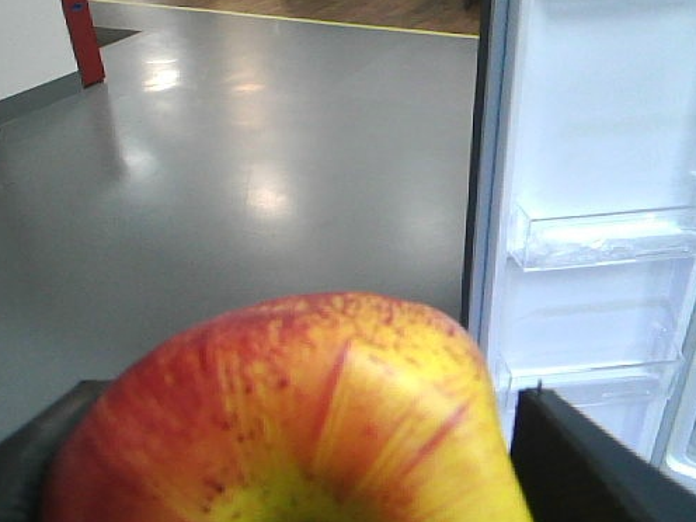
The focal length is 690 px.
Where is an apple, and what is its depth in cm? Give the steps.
Location: (300, 459)
Opposite edges: (56, 456), (507, 456)
Apparent size = 507 - 56 = 451 px
True size ~ 5.8 cm
Distance = focal length * true size / apparent size = 690 * 5.8 / 451 = 8.9 cm
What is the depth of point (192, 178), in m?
2.933
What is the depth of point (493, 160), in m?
0.951
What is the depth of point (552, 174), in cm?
96.7
